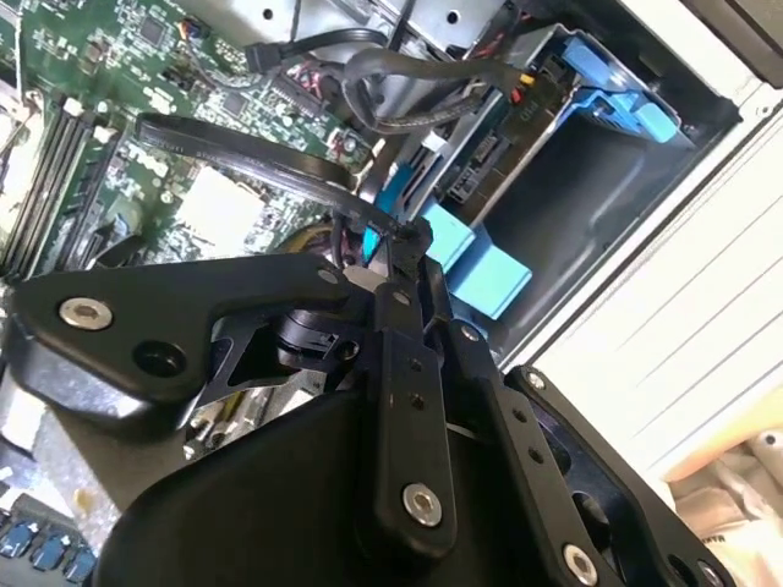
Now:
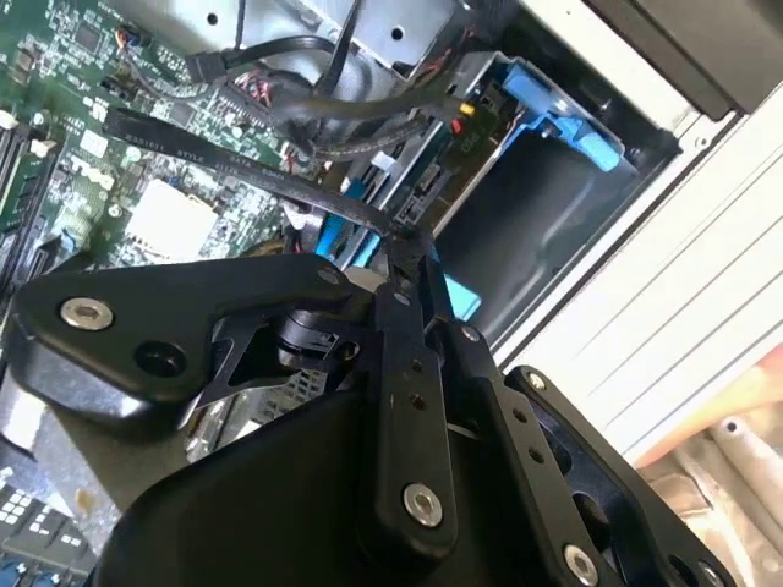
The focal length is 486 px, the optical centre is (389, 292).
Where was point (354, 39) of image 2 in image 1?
[410, 23]
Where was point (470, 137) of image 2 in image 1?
[529, 106]
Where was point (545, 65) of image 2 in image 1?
[604, 37]
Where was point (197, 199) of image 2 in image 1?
[245, 187]
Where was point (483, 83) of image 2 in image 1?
[541, 58]
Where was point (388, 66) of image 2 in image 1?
[442, 49]
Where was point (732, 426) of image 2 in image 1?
[770, 439]
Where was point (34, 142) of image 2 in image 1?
[98, 128]
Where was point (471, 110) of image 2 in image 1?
[531, 80]
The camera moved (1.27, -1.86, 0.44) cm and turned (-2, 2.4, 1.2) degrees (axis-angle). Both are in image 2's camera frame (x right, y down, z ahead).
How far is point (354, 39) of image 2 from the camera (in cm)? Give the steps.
Same point in image 1: (410, 23)
Lens distortion: small
Corrected for the turn = (410, 23) rotated by (2, -2.4, -1.2) degrees = (384, 0)
Shift in y = 0 − 39 = -39 px
Pixels from centre = 0 − 292 = -292 px
Depth = (focal length × move down − pixels from centre × move ahead) / shift = (486 × (-1.86) − (-292) × 0.44) / (-39) = (-903.96 − (-128.48)) / (-39) = -775.48 / (-39) = 19.9 cm
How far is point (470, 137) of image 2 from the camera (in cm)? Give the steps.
Same point in image 1: (529, 106)
Lens distortion: small
Corrected for the turn = (529, 106) rotated by (2, -2.4, -1.2) degrees = (505, 86)
Shift in y = 86 − 137 = -51 px
Pixels from centre = 86 − 292 = -206 px
Depth = (focal length × move down − pixels from centre × move ahead) / shift = (486 × (-1.86) − (-206) × 0.44) / (-51) = (-903.96 − (-90.64)) / (-51) = -813.32 / (-51) = 15.9 cm
